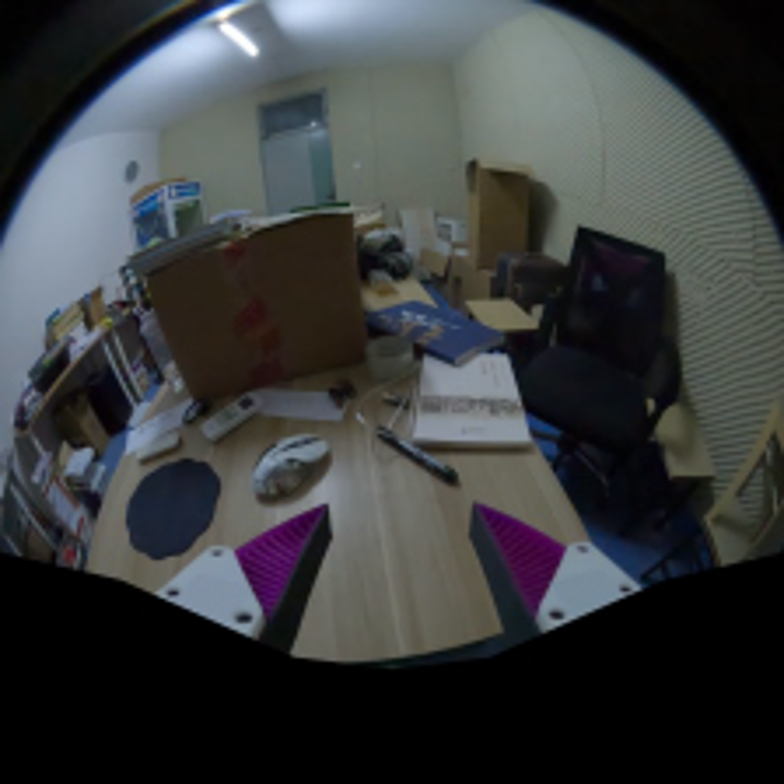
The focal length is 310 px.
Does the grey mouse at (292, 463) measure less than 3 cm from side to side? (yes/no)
no
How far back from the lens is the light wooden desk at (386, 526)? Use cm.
34.3 cm
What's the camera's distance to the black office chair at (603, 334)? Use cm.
105.0 cm
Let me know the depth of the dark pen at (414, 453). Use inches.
16.5 in
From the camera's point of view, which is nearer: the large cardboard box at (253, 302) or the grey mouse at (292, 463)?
the grey mouse
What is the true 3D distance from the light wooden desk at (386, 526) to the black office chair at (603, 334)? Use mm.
1211 mm
